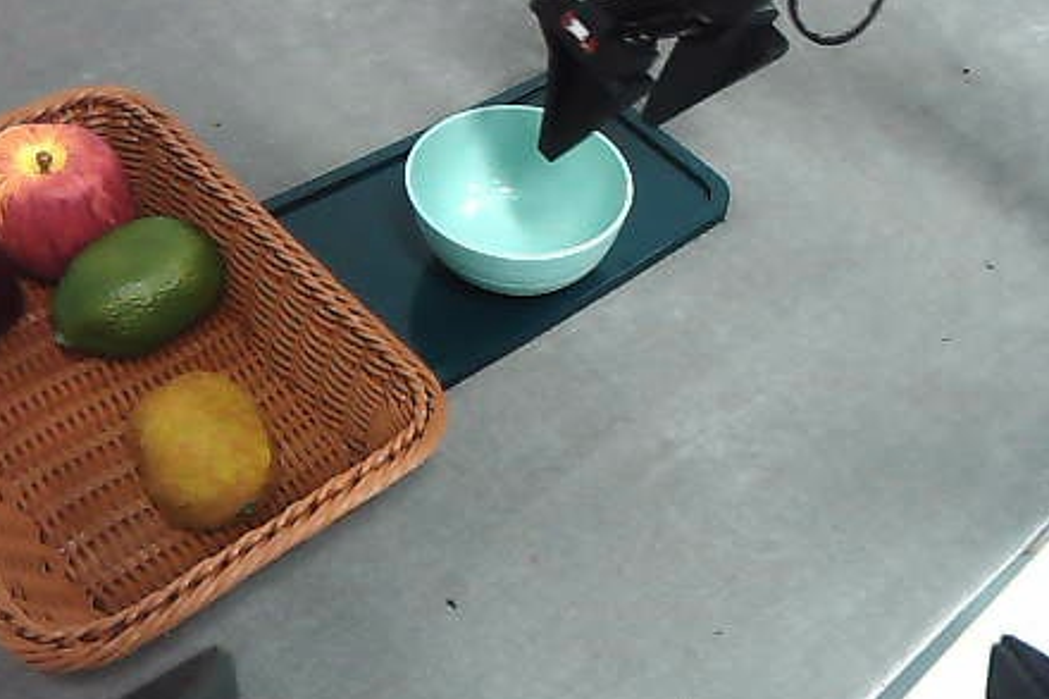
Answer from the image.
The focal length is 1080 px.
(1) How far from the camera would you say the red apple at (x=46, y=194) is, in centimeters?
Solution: That's 50.5 cm.
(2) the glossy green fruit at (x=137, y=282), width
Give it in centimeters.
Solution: Best guess: 5.6 cm.
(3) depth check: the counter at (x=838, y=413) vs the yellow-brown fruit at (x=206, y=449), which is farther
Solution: It's the counter.
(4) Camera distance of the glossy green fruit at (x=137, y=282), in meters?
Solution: The glossy green fruit at (x=137, y=282) sits about 0.502 m away.
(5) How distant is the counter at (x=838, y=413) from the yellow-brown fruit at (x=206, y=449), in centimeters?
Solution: ~31.7 cm
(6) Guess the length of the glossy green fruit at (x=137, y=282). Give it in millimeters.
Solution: It comes to about 83 mm.
